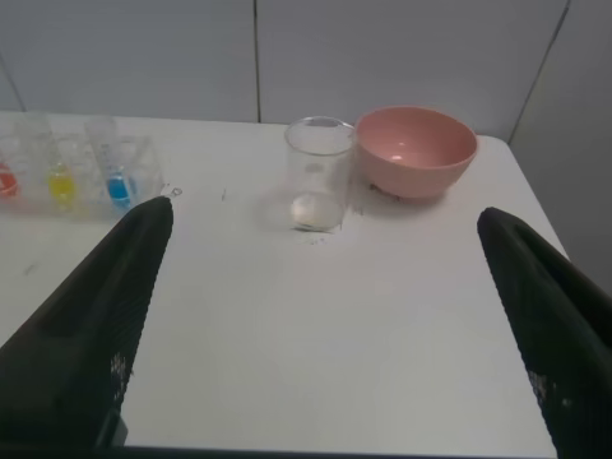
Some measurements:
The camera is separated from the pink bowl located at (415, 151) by 574 millimeters.
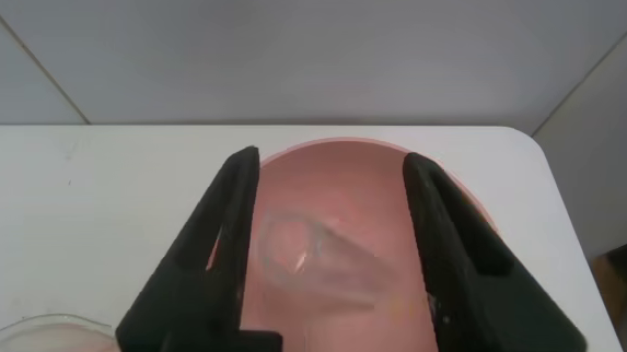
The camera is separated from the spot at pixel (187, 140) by 296 millimeters.
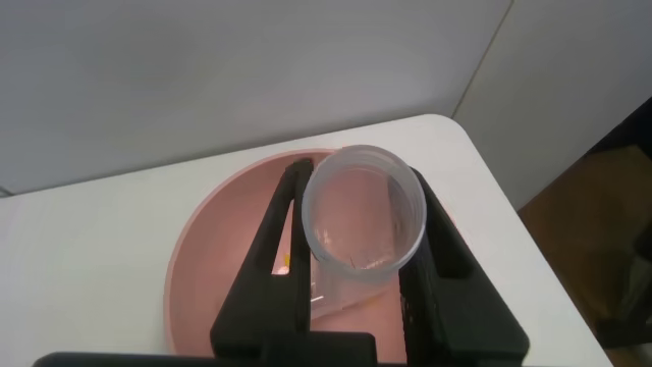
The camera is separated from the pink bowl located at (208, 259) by 181 millimeters.
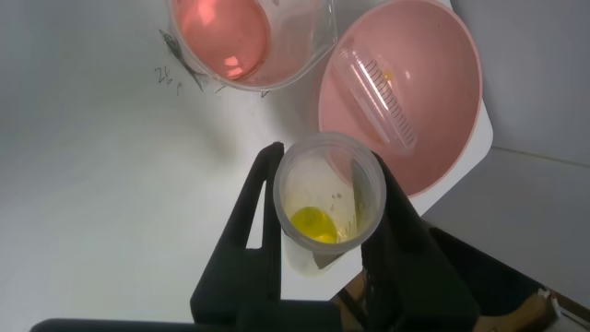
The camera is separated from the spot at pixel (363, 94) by 267 millimeters.
